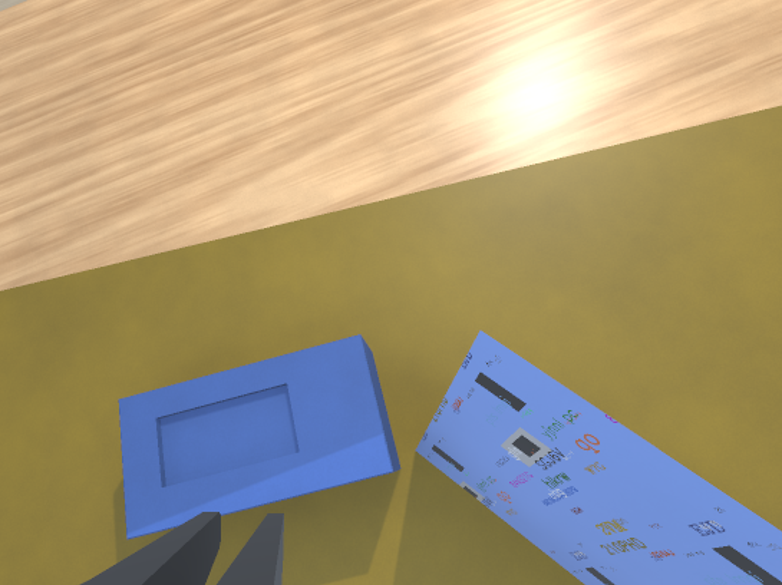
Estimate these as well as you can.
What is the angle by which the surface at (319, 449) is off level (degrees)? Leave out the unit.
0

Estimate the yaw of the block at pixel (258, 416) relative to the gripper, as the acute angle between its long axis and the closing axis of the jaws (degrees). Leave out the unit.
15

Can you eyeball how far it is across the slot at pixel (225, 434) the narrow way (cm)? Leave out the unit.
2.7

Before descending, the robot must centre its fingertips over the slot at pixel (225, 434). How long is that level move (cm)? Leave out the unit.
4.5

